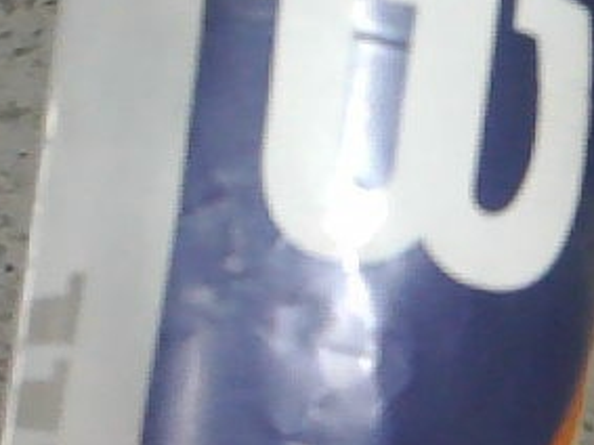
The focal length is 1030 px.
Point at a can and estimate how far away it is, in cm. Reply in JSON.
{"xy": [345, 99], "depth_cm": 8.1}
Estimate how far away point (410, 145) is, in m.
0.082
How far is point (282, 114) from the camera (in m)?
0.081
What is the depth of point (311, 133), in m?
0.081
